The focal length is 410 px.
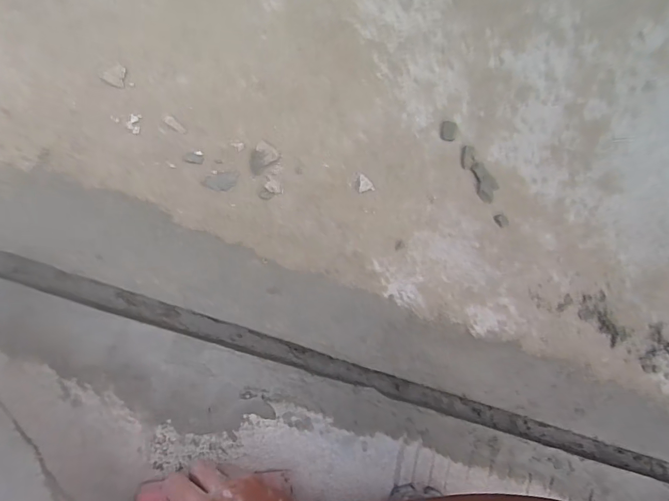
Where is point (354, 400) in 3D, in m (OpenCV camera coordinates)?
(0.022, 0.170, 0.459)

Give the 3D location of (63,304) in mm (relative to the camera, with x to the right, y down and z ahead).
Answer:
(-287, 58, 423)

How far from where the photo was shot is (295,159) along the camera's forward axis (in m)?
0.465

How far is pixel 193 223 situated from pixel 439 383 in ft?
1.096

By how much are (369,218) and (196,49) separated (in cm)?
26.9

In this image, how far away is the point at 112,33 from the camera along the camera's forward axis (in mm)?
441

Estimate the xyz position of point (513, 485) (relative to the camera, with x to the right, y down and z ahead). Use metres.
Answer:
(0.208, 0.275, 0.477)

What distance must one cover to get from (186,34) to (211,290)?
28.3 cm

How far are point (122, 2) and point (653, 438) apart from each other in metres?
0.805

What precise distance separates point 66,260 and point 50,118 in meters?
0.153

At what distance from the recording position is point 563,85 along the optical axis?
1.669ft

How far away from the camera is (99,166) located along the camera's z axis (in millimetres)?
436

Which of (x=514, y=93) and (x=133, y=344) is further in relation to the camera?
(x=514, y=93)

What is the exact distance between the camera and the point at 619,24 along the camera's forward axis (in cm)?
51.2

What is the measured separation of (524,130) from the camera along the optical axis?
1.632ft

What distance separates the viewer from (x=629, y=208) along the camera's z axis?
0.512m

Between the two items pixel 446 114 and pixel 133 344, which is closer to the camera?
pixel 133 344

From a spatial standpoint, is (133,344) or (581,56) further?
(581,56)

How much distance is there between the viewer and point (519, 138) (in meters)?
0.498

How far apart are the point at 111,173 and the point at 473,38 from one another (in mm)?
445

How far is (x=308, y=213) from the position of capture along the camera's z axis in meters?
0.466
